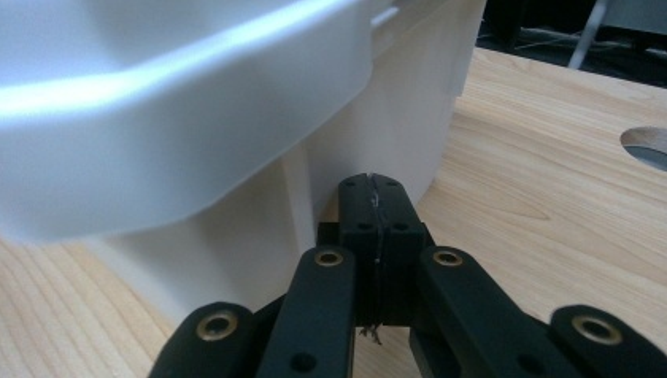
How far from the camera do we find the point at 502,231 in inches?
7.22

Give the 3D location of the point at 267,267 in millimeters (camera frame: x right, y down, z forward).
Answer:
(-17, 21, 91)

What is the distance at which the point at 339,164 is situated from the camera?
98 millimetres

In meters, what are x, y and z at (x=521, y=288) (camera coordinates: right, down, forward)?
(0.087, 0.046, 0.160)

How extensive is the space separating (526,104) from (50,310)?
33.0 centimetres

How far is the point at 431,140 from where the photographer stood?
0.579 ft

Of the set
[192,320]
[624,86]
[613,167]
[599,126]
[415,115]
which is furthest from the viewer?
[624,86]

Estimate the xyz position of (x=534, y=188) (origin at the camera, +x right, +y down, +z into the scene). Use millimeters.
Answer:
(119, 0, 204)

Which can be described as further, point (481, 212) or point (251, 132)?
point (481, 212)

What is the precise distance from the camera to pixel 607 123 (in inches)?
9.64

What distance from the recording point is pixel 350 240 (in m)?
0.079

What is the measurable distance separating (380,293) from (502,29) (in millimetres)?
1678

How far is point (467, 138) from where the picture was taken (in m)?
0.241

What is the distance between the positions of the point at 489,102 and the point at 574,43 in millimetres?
1593

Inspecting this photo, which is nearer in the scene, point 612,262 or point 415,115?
point 415,115

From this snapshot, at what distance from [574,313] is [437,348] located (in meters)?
0.026

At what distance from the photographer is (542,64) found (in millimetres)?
312

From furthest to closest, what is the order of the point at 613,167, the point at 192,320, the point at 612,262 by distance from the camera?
the point at 613,167 → the point at 612,262 → the point at 192,320

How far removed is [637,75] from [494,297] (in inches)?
73.88

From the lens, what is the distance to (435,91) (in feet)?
0.515

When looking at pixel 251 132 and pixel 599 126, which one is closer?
pixel 251 132

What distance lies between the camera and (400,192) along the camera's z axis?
3.75 inches

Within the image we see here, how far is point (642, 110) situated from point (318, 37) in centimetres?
30.0
